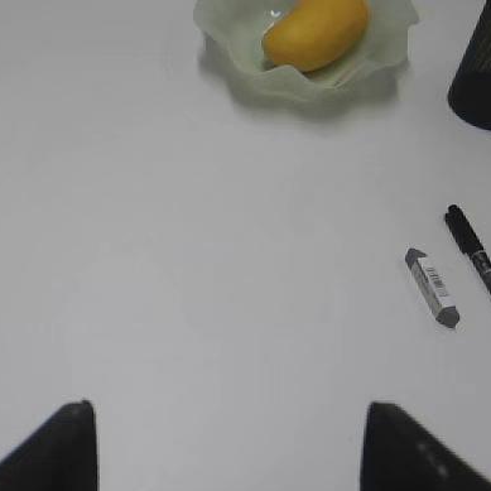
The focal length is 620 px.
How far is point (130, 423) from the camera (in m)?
0.387
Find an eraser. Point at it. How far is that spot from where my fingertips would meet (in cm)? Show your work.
Where the fingertips would meet: at (227, 463), depth ≈ 12.0 cm
Eraser: at (431, 285), depth ≈ 44.7 cm
Ahead = object depth - fingertip depth = 44.7 - 12.0 = 32.7 cm
Right of the fingertips ≈ 15.3 cm
Down from the fingertips ≈ -3.2 cm
Straight-line distance = √(ahead² + right² + down²) = √(32.7² + 15.3² + (-3.2)²) = 36.2 cm
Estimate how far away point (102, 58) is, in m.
0.603
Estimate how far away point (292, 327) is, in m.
0.436
